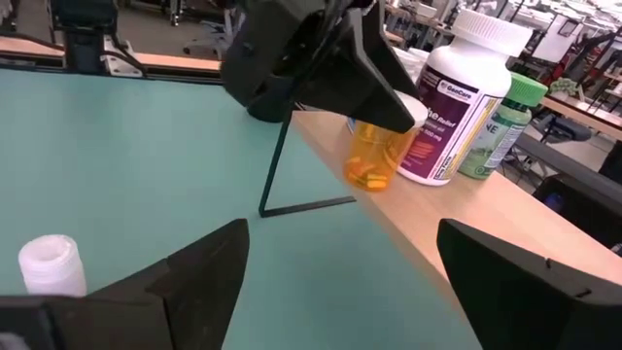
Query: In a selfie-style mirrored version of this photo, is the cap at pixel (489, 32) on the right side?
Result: no
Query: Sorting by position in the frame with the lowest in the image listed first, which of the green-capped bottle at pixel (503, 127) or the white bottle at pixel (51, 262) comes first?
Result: the white bottle
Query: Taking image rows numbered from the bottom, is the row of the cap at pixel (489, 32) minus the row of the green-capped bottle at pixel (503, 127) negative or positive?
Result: positive
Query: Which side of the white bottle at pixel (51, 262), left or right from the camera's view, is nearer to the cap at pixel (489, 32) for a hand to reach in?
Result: right
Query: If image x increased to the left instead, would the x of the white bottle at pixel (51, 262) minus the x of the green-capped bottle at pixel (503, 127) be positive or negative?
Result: positive
